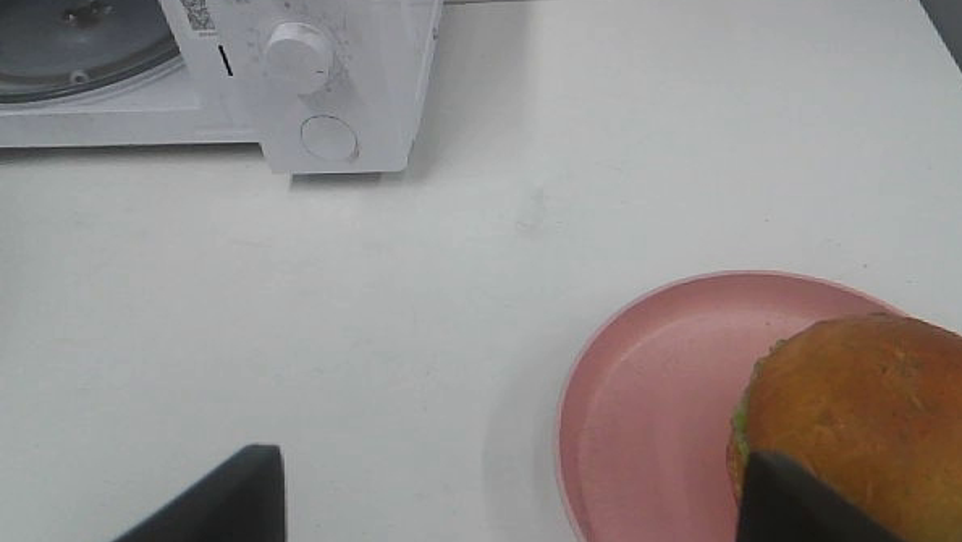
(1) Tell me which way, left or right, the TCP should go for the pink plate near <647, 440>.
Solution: right
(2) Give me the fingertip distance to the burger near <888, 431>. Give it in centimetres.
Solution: 20.1 cm
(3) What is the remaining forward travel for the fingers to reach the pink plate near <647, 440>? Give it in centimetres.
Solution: 24.0 cm
